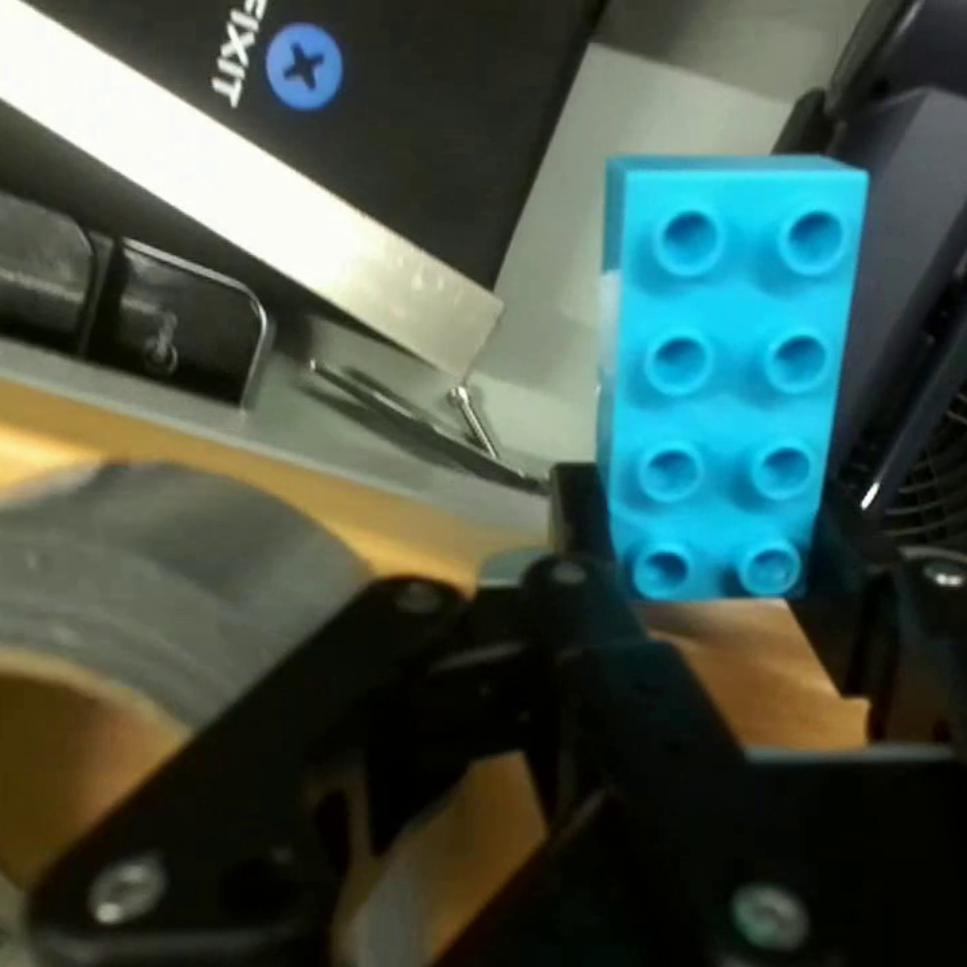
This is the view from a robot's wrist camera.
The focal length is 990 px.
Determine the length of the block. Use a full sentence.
Measured end to end, the block is approximately 6.6 centimeters.
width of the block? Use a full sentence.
Measured across, the block comes to 3.5 centimeters.
